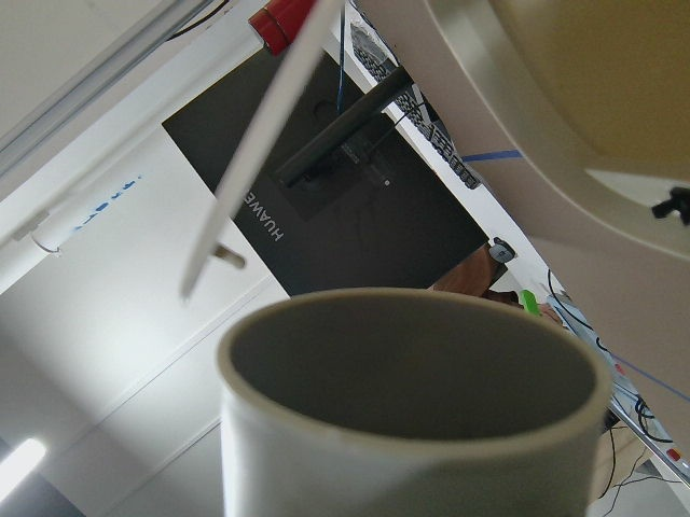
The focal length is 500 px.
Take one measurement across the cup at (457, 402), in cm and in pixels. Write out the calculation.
Real span ≈ 7.6 cm
Edges: (222, 402), (608, 402)
Span in pixels = 608 − 222 = 386 px
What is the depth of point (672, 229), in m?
0.143
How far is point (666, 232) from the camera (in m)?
0.144
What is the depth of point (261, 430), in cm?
8.5
